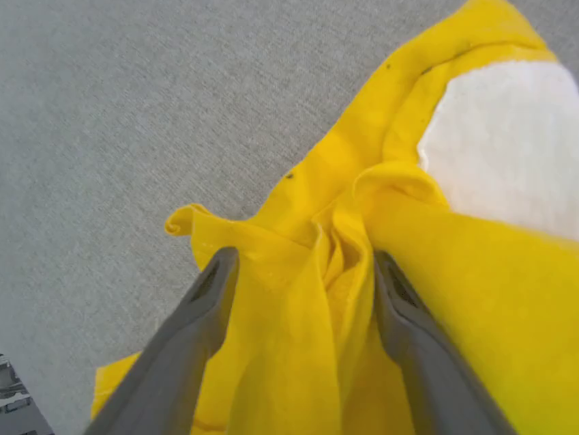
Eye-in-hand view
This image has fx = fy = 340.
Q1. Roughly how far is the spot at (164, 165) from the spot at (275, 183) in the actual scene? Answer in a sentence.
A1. The spot at (275, 183) lies at a distance from the spot at (164, 165) of about 0.050 m.

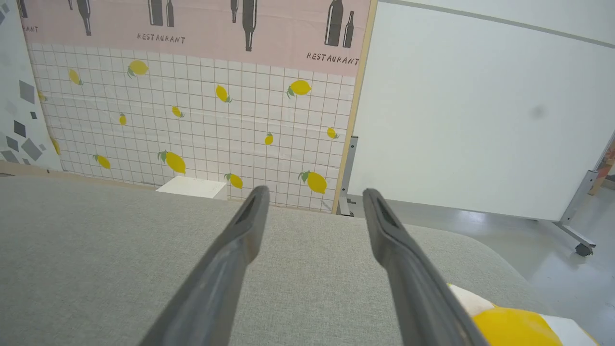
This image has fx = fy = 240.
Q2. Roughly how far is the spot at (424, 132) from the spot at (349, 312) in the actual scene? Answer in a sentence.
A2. The spot at (349, 312) lies at a distance from the spot at (424, 132) of about 0.950 m.

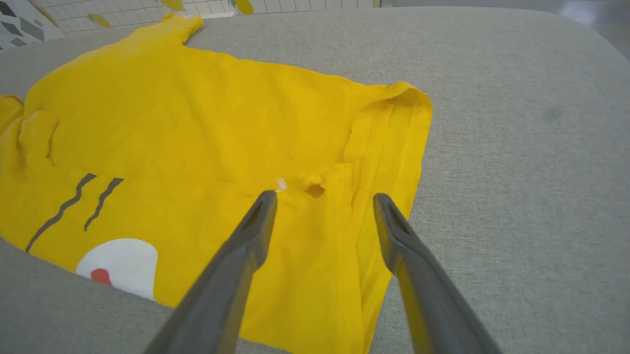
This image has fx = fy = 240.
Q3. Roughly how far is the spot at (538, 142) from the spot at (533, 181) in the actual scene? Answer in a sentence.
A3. The spot at (533, 181) lies at a distance from the spot at (538, 142) of about 0.040 m.

